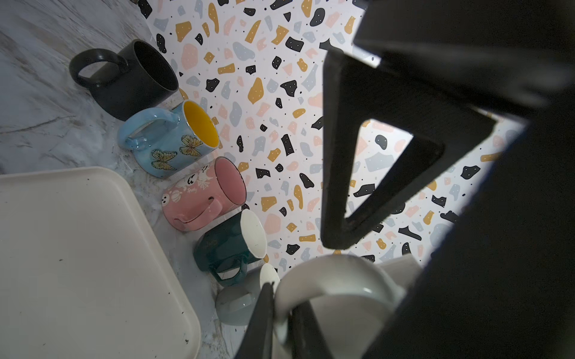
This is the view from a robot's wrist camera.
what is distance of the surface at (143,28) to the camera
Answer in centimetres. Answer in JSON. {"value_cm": 50.8}
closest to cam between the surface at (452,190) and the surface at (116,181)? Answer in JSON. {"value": "surface at (116,181)"}
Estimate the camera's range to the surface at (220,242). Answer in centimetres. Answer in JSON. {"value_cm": 33.3}
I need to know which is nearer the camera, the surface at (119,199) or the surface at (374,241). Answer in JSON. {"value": "surface at (119,199)"}
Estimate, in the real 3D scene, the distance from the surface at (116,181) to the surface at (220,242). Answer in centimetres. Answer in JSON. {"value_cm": 16.8}
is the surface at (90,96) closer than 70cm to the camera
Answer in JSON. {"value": true}
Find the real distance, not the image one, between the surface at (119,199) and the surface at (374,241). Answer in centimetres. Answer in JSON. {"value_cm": 58.5}
